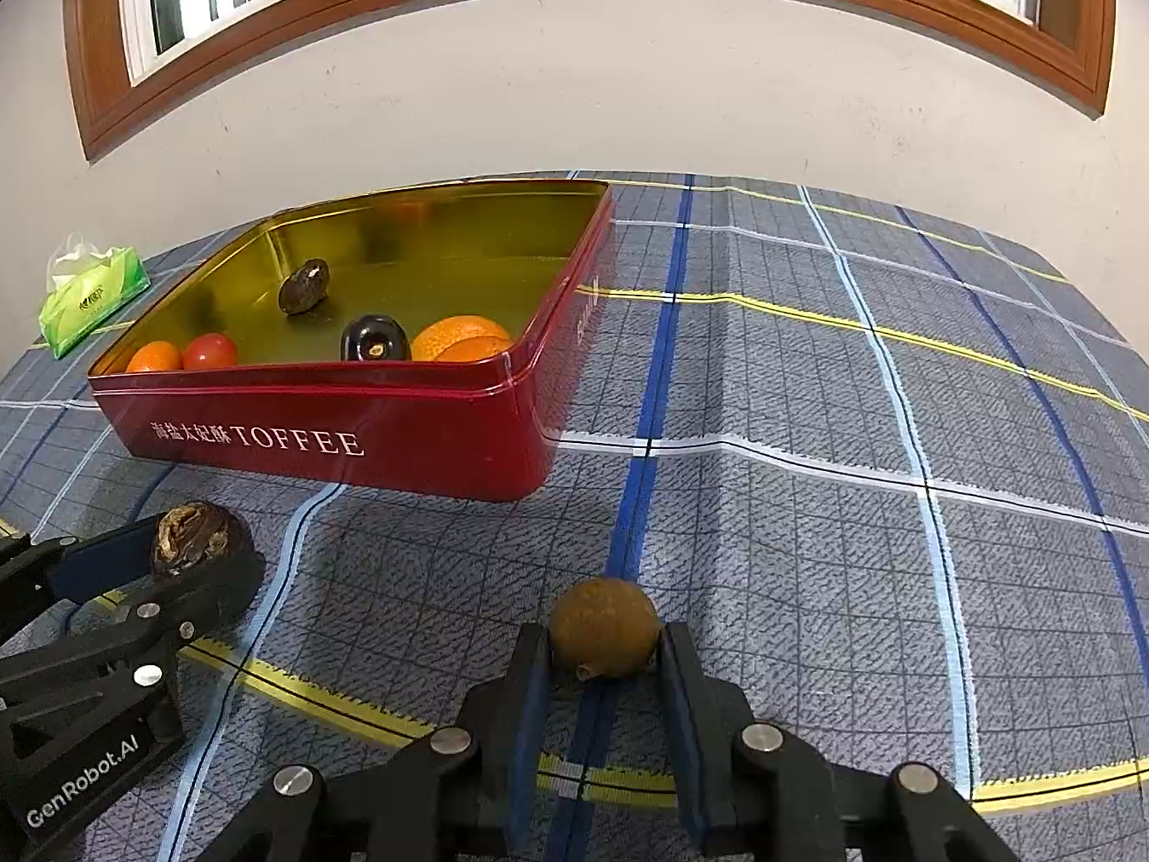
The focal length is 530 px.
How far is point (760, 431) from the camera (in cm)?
17.7
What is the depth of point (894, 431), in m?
0.181
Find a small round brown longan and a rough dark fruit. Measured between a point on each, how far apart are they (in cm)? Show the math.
Small round brown longan: at (602, 627), depth: about 11.2 cm
Rough dark fruit: at (304, 289), depth: about 24.0 cm
Gap across the image: about 22.2 cm
Depth gap = 24.0 - 11.2 = 12.8 cm
Distance = sqrt(gap across the image^2 + depth gap^2) = sqrt(22.2^2 + 12.8^2) = 25.6 cm
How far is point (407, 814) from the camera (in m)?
0.060
